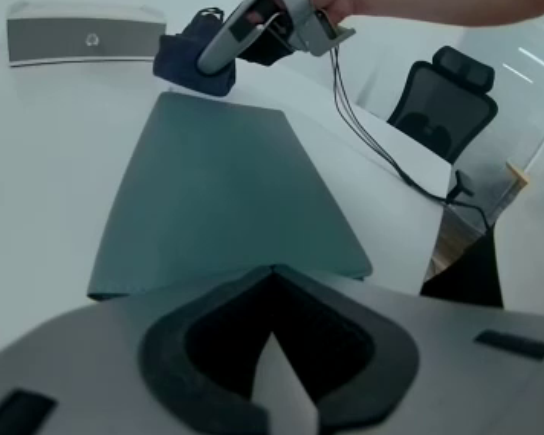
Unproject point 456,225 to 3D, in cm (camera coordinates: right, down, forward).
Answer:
(177.6, 16.6, 194.8)

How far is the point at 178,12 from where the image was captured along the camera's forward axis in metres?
0.349

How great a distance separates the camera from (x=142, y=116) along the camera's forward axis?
0.193 meters

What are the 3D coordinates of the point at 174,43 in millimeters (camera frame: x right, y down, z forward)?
(-101, -172, 178)

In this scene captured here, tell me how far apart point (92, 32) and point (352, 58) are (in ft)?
3.609

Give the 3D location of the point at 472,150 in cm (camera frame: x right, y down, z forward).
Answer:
(182.0, -49.4, 163.3)

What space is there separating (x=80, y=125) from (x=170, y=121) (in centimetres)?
8.3

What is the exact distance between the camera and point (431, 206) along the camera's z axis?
260mm

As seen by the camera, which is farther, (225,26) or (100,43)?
(100,43)

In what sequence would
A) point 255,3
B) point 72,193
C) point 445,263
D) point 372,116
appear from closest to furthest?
1. point 72,193
2. point 255,3
3. point 372,116
4. point 445,263

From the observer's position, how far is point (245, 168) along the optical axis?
0.557ft

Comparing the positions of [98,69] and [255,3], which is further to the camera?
[98,69]

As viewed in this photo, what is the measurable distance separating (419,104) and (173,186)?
55.30 inches

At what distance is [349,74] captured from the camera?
99.5cm

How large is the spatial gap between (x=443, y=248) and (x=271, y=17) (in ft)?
6.880

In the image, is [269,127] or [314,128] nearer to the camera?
[269,127]

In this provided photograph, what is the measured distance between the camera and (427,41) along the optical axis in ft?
4.728

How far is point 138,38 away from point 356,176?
377 mm

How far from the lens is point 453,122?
3.187 feet

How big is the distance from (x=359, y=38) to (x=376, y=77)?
0.498 m

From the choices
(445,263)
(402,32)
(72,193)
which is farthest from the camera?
(445,263)

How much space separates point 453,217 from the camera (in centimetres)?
194.5

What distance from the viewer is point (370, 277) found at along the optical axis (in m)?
0.154
